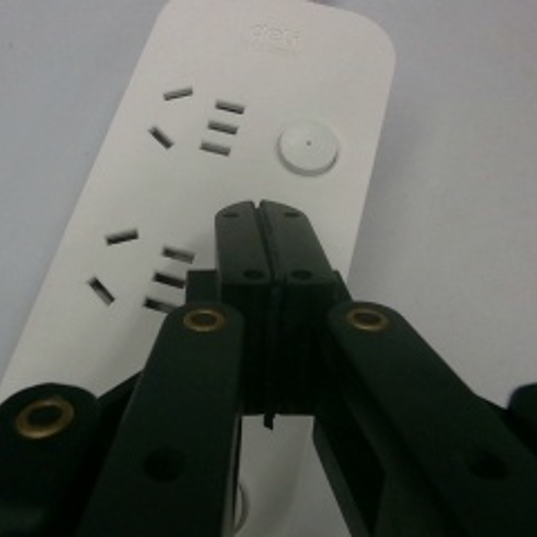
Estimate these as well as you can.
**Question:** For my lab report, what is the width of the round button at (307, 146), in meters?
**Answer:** My estimate is 0.014 meters.

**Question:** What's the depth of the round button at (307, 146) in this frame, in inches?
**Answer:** Looks like 4.7 inches.

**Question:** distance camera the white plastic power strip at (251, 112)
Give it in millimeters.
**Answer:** The depth is 126 millimeters.

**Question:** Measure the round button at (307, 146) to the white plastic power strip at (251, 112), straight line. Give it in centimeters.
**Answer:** The distance is about 1.8 centimeters.

